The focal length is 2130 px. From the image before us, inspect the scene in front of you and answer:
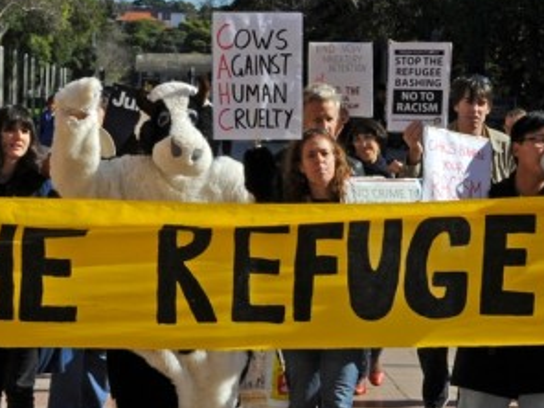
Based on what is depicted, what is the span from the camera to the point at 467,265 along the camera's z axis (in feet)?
24.7

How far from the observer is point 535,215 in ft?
24.9

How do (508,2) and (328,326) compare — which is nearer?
(328,326)

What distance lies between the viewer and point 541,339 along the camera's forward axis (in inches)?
297

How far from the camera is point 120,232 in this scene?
736 cm

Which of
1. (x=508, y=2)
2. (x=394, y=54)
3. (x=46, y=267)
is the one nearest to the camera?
(x=46, y=267)

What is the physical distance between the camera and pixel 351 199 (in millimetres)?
9654

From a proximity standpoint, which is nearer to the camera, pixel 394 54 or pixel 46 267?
pixel 46 267

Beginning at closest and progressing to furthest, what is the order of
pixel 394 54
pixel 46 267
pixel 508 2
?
1. pixel 46 267
2. pixel 394 54
3. pixel 508 2

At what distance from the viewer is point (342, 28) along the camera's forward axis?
5674 centimetres

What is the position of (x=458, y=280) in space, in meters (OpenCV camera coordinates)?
(0.65, 0.27, 7.52)

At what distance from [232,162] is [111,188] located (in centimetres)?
45

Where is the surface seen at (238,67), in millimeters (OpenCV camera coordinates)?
(-204, -818, 12752)

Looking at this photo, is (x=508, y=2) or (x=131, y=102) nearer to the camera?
(x=131, y=102)

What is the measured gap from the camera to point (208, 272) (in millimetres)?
7393

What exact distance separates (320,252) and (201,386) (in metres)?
0.68

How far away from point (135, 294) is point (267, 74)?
18.1ft

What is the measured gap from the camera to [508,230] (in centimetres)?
757

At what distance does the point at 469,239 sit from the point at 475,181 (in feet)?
11.8

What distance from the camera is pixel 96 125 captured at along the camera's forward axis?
7.56 metres

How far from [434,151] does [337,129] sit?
519 millimetres

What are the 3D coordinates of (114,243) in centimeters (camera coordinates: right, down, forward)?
(-54, 14, 737)

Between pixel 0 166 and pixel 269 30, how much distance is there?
10.2 feet
